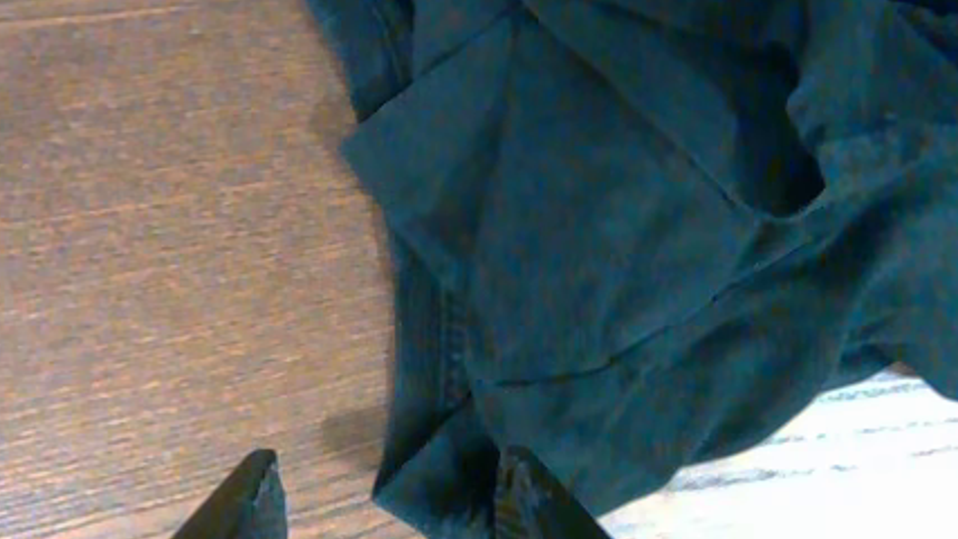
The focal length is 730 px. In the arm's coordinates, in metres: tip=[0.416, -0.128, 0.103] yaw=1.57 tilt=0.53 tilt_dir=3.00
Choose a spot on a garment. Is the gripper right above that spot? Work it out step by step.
Garment: at (725, 59)
Spot straight below the gripper: (359, 374)
Error right in the image ≈ 0.102 m
Error up in the image ≈ 0.089 m
Image right, in the arm's axes = (cos(yaw), sin(yaw)) = (cos(1.57), sin(1.57)) = (0.001, 1.000)
Image up, in the arm's axes = (-sin(yaw), cos(yaw)) = (-1.000, 0.001)
Move = error right × image right + error up × image up = 0.102 × (0.001, 1.000) + 0.089 × (-1.000, 0.001) = (-0.089, 0.102) m
Target = tip + move = (0.416, -0.128) + (-0.089, 0.102) = (0.327, -0.026) m
Length of the move = √((-0.089)² + 0.102²) = 0.135 m
Lined up (within 0.02 m)? 0.135 ≥ 0.02, so no
